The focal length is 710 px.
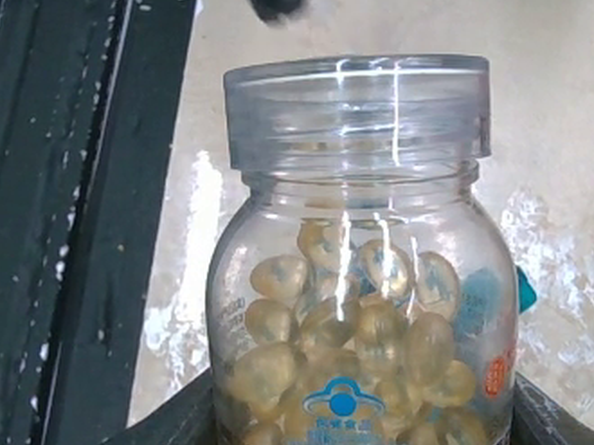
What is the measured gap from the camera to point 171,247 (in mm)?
359

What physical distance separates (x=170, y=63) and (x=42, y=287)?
0.137 m

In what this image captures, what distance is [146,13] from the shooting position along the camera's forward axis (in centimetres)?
41.2

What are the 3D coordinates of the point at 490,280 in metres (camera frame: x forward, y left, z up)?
(0.101, -0.028, -0.008)

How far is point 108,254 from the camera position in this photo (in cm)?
36.0

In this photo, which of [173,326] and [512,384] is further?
[173,326]

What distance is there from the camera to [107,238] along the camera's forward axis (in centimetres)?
36.3

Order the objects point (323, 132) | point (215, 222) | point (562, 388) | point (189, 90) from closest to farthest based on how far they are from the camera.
1. point (323, 132)
2. point (562, 388)
3. point (215, 222)
4. point (189, 90)

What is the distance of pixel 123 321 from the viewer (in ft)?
1.140

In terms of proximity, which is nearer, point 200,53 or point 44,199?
point 44,199

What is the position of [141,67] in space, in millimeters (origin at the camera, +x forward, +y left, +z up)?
(400, 82, 82)

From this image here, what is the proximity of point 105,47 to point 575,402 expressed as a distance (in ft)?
1.000

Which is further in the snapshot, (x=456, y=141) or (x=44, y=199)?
(x=44, y=199)

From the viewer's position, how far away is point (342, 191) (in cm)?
9.5

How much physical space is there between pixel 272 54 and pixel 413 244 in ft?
1.045

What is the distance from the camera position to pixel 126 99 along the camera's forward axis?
39.2cm

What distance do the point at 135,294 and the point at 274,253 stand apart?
266 mm

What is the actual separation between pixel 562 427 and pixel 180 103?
32.0cm

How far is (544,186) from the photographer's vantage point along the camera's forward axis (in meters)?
0.364

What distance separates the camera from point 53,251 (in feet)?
1.169

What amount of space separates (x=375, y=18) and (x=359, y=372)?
1.120 feet

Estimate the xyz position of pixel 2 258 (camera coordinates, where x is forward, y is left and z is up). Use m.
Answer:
(0.355, 0.140, -0.018)

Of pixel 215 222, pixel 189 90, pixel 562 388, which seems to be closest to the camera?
pixel 562 388
